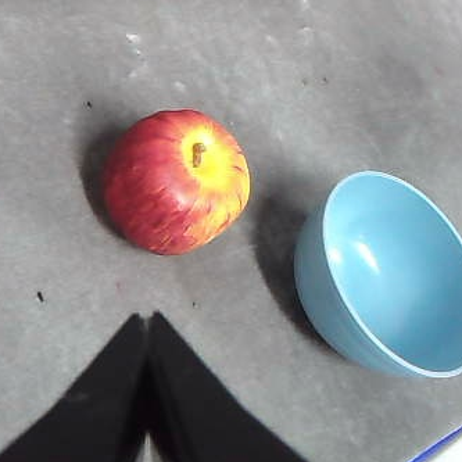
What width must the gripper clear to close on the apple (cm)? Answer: 7.6 cm
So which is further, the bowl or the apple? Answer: The bowl
